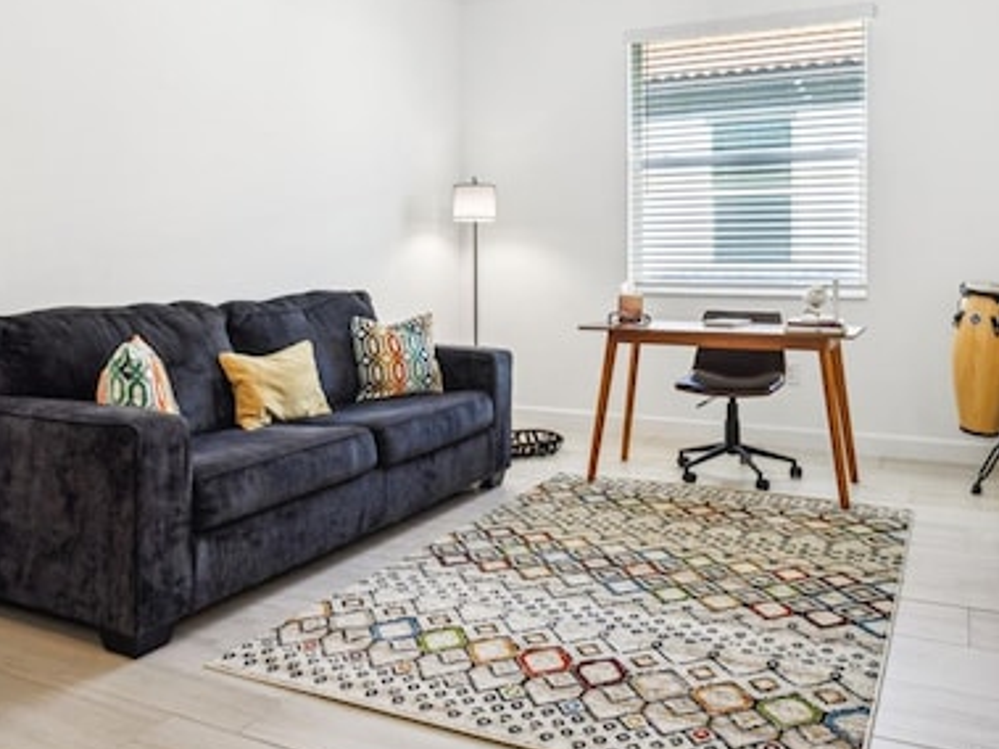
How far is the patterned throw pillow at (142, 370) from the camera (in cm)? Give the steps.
Edge pixels: (95, 397), (176, 397)
True span ≈ 24.8 cm
Span in pixels = 176 - 95 = 81 px
Focal length ≈ 950 px
Depth = focal length · true span / span in pixels = 950 · 24.8 / 81 = 290.9 cm
